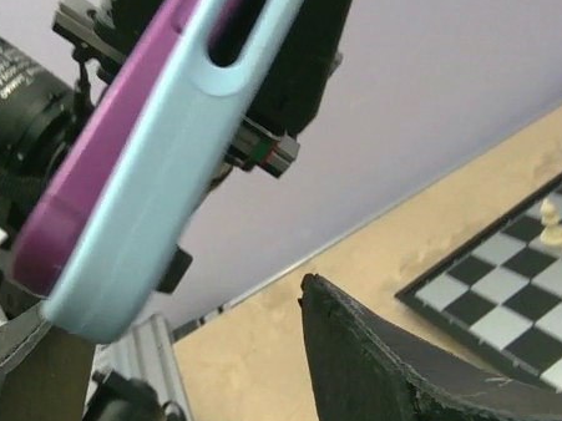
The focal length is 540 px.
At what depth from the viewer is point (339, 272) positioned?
66.7 centimetres

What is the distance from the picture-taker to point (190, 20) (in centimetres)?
6.8

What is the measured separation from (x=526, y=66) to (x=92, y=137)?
0.826 meters

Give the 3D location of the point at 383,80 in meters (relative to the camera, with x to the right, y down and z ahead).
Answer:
(0.128, -0.167, 0.724)

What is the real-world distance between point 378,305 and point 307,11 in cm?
50.1

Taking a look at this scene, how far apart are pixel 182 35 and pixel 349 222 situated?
72.4 cm

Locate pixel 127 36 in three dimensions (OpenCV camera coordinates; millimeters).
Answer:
(-40, -45, 137)

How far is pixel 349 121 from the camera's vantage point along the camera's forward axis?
72.8 centimetres

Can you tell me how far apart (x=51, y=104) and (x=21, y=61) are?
25 mm

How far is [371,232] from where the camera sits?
70.3 centimetres

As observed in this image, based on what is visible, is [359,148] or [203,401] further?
[359,148]

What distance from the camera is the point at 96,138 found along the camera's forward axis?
67mm

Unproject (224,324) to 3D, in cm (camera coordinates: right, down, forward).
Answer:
(-7.2, 14.3, 67.7)

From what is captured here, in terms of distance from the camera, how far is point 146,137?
6.7 centimetres

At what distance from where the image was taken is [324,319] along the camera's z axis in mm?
121

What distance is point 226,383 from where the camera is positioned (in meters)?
0.591

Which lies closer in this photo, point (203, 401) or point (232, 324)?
point (203, 401)

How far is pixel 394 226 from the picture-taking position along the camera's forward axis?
2.278ft

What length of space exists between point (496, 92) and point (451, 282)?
14.06 inches

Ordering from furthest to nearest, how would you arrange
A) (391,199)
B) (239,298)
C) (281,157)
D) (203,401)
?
(391,199) > (239,298) > (203,401) > (281,157)

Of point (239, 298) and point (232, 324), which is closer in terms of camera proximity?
point (232, 324)

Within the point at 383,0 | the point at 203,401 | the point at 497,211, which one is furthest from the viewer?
the point at 383,0

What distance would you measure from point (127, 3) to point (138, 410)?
36.5 centimetres
